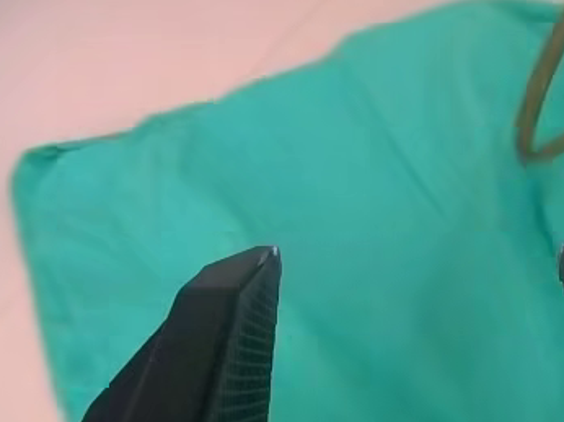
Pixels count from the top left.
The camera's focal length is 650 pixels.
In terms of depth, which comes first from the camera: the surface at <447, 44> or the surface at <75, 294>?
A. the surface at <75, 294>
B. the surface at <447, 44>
A

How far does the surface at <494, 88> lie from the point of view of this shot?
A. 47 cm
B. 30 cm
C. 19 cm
B

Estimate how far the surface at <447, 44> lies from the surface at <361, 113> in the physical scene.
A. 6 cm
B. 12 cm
A

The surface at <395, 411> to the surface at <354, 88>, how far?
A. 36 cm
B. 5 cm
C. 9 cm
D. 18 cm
D

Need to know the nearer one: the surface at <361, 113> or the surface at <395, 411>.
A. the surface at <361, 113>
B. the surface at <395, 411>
B

